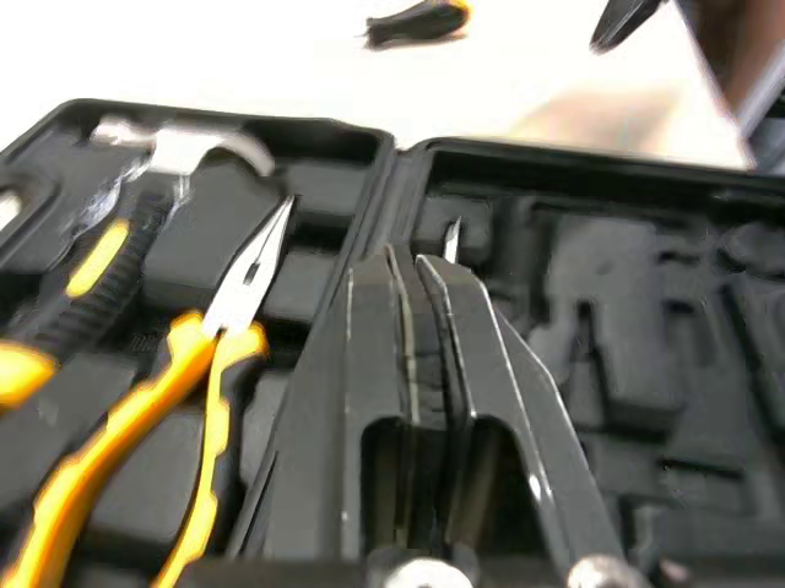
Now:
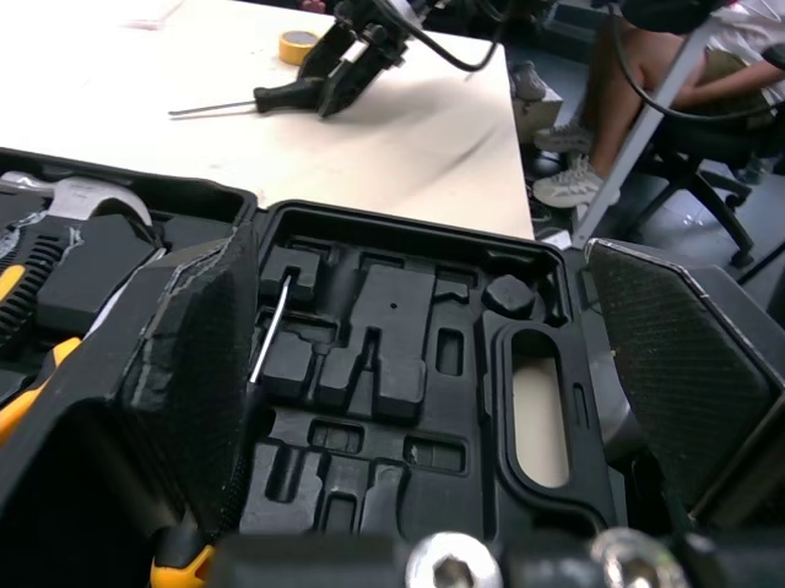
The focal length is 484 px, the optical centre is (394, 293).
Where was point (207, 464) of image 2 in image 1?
on the gripper
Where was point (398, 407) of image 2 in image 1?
[647, 415]
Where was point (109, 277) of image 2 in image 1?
[227, 241]
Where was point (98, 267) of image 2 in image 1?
[213, 230]
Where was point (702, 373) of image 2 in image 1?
on the gripper
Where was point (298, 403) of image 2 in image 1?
hidden
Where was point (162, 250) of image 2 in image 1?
[287, 203]
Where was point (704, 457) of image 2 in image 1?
on the gripper
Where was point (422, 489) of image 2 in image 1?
[702, 543]
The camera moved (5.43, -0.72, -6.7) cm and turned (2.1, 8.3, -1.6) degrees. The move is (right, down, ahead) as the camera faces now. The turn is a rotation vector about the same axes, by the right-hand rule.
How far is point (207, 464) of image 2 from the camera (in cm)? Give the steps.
In image 1: it moves with the camera, so can't triangulate
Depth by eye: about 6.9 cm
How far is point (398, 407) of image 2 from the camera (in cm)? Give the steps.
In image 1: (647, 415)
Lens distortion: small
With the camera's turn undone = (647, 415) rotated by (-2.1, -8.3, 1.6) degrees = (562, 432)
Shift in x = 562 - 398 = 164 px
Pixels from centre = 562 - 394 = 168 px
Depth = (focal length * move right - pixels from centre * move ahead) / shift = (484 * 5.43 - 168 * (-6.7)) / 164 = (2628.12 - (-1125.6)) / 164 = 3753.72 / 164 = 22.9 cm
